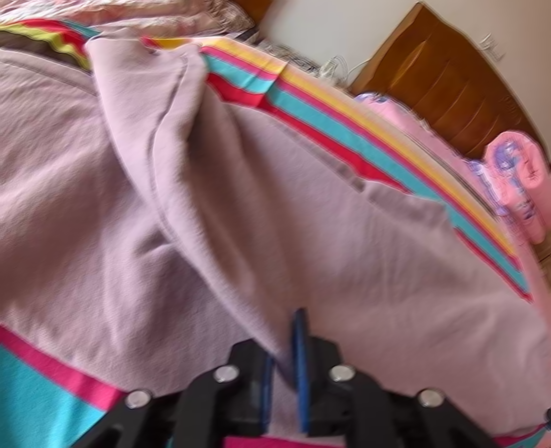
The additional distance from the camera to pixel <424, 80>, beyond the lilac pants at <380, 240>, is 1.01 m.
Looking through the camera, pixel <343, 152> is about 0.31 m away.
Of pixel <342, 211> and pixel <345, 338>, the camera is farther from pixel <342, 211>.
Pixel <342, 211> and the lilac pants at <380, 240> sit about 0.04 m from each other.
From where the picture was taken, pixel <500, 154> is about 1.26 m away.
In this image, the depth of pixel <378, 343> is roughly 0.16 m.
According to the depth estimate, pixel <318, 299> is 0.16 m from the camera.
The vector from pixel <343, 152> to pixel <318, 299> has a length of 0.20 m.
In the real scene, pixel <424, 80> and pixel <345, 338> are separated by 1.53 m, point to point.
